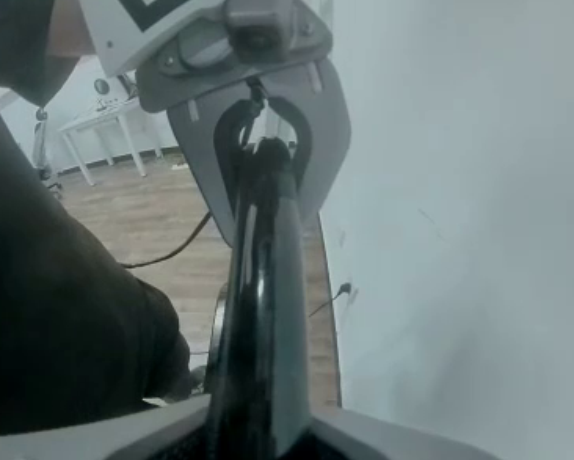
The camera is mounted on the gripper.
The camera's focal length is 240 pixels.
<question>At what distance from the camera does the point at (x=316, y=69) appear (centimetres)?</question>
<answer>11.1 centimeters</answer>
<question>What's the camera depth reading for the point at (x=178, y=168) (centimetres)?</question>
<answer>257.8 centimeters</answer>
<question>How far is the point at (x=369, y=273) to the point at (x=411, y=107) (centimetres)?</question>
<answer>44.7 centimeters</answer>
